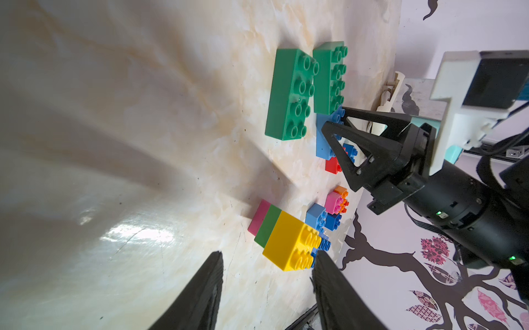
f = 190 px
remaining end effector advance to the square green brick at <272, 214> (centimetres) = 4.3
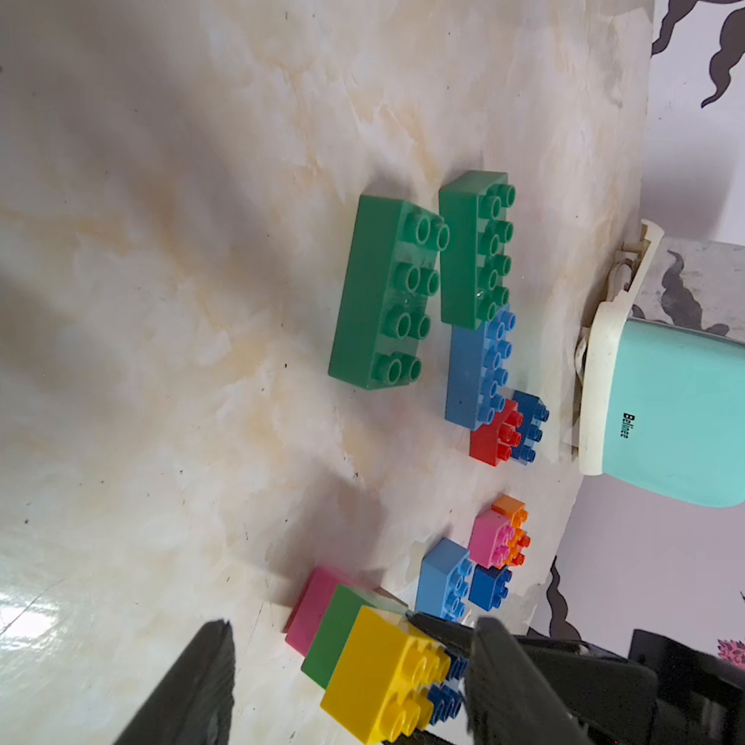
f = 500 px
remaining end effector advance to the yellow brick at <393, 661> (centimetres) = 3.8
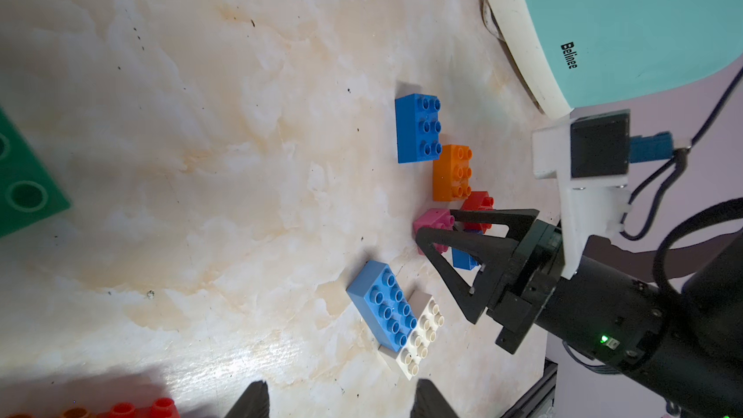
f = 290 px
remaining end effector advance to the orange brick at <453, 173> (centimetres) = 20.0
